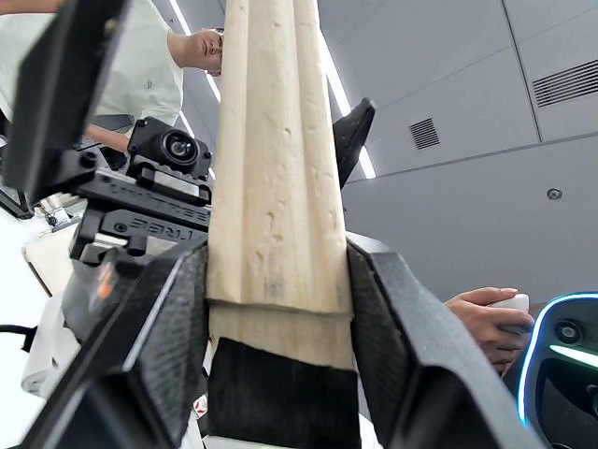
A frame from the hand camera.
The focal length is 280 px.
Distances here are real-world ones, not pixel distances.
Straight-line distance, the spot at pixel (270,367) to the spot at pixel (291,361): 6 mm.
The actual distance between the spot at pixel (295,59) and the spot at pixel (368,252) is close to 84 mm.
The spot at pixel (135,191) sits 137 mm from the camera.
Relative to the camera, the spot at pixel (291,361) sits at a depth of 78 mm.
